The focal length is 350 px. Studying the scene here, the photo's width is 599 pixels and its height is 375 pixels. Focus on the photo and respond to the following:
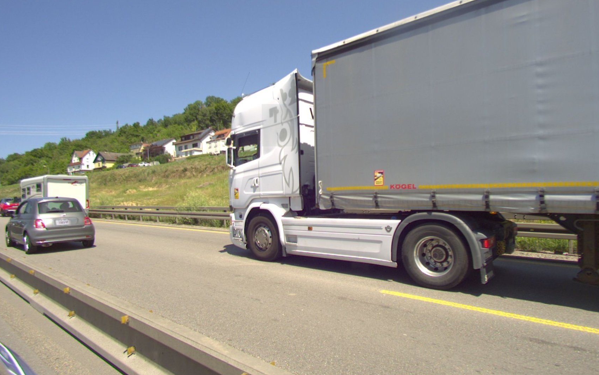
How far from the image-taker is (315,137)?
22.0ft

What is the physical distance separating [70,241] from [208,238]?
4.33 metres

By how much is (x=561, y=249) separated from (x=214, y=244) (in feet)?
28.5

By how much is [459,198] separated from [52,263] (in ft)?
28.1

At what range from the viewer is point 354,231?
242 inches

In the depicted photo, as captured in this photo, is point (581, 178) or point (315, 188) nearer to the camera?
point (581, 178)

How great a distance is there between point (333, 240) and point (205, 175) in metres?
66.9

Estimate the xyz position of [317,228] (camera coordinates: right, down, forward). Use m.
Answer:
(0.34, 0.74, 6.63)

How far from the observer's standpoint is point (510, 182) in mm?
4569

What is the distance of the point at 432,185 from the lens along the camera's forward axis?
5195 mm

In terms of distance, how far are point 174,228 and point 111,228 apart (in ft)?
22.1

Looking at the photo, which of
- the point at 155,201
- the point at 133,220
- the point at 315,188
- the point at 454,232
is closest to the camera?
the point at 454,232

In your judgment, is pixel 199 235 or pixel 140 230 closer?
pixel 199 235

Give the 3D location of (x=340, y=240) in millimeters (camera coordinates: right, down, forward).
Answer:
(719, 905, 6235)

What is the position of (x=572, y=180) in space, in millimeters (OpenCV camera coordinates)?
(3207, -81, 4169)

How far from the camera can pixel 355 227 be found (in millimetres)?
6101

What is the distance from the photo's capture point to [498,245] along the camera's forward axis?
4.87m

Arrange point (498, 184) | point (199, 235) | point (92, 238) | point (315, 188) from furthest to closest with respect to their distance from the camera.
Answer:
point (199, 235)
point (92, 238)
point (315, 188)
point (498, 184)

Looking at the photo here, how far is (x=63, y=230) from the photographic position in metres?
8.38

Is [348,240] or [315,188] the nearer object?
[348,240]

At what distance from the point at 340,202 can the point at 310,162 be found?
3.37ft

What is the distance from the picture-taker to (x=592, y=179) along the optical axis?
404cm

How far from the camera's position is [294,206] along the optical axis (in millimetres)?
6977
